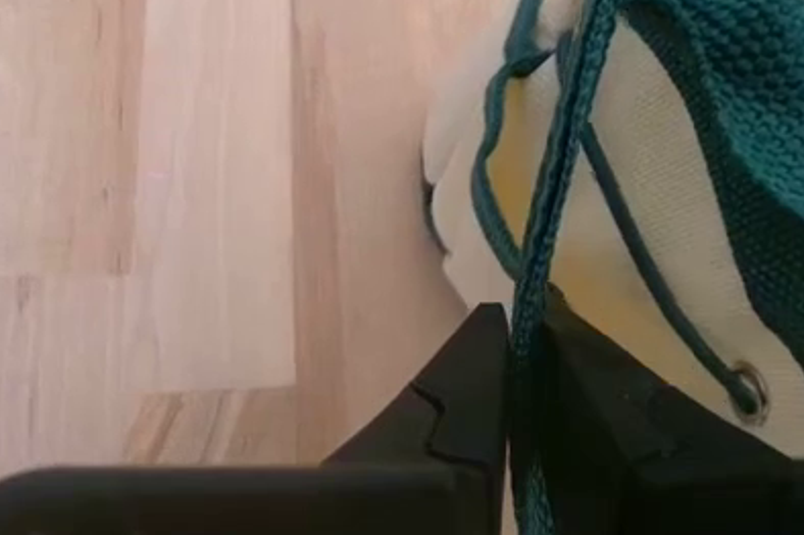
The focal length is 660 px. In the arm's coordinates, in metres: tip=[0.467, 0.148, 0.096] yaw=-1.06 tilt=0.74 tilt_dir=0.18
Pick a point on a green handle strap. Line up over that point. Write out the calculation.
Green handle strap: at (531, 354)
Where the gripper would land: (399, 381)
Gap right in the picture ≈ -0.004 m
Gap up in the picture ≈ -0.006 m (as if seen from straight overhead; perspective puts the point's pixel above the landing spot)
Picture right, in the arm's axes = (cos(yaw), sin(yaw)) = (cos(-1.06), sin(-1.06)) = (0.489, -0.872)
Picture up, in the arm's axes = (-sin(yaw), cos(yaw)) = (0.872, 0.489)
Move = gap right × picture right + gap up × picture up = -0.004 × (0.489, -0.872) + (-0.006) × (0.872, 0.489) = (-0.007, 0.001) m
Goal = tip + move = (0.467, 0.148) + (-0.007, 0.001) = (0.460, 0.149) m
Distance to move = √((-0.007)² + 0.001²) = 0.007 m
Lined up before moving (within 0.02 m)? 0.007 < 0.02, so yes
